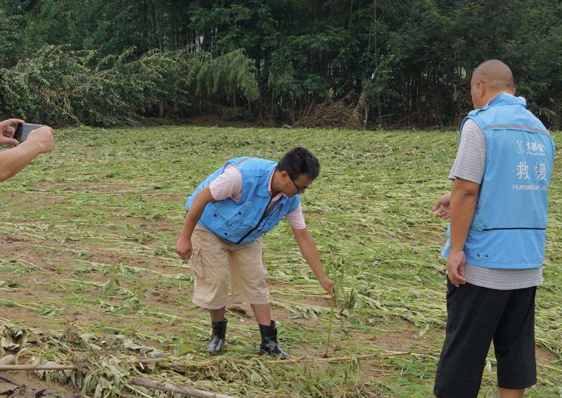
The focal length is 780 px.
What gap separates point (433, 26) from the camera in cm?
1978

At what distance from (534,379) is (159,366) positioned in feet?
5.81

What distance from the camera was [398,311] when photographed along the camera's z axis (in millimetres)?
5097

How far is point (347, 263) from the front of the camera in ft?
20.4

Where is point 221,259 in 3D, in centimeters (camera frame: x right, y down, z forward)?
(-32, 33, 422)

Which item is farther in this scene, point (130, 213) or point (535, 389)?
point (130, 213)

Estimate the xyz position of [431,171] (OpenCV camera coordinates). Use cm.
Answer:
(208, -39, 1076)

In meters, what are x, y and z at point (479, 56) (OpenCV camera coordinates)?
(5.15, -3.70, 20.10)

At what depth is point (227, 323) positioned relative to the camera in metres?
4.76

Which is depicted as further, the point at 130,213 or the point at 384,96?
the point at 384,96

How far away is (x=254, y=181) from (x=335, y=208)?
4.41m

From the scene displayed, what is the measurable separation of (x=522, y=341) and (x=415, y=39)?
17.7m

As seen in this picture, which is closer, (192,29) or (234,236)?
(234,236)

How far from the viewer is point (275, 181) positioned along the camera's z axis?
3.94m

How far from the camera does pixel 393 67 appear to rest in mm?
20883

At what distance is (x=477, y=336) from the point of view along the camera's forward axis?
10.6 ft

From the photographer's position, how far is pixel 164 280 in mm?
5607

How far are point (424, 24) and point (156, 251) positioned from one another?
15.1m

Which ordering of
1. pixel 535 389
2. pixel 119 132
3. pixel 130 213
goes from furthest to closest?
1. pixel 119 132
2. pixel 130 213
3. pixel 535 389

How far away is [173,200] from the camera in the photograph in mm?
8687

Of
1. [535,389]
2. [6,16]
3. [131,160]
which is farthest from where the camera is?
[6,16]

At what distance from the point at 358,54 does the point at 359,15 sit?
106cm

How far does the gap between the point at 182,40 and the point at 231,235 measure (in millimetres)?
19919
